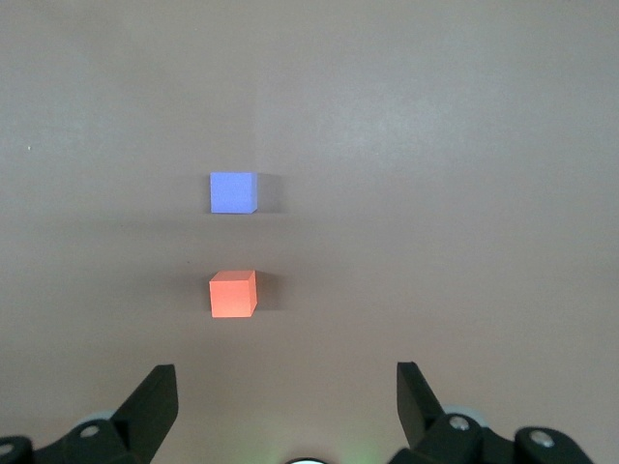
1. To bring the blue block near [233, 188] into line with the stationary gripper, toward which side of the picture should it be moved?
Right.
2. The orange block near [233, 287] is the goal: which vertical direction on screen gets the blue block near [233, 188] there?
Down.
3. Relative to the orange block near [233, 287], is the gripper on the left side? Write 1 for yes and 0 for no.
0
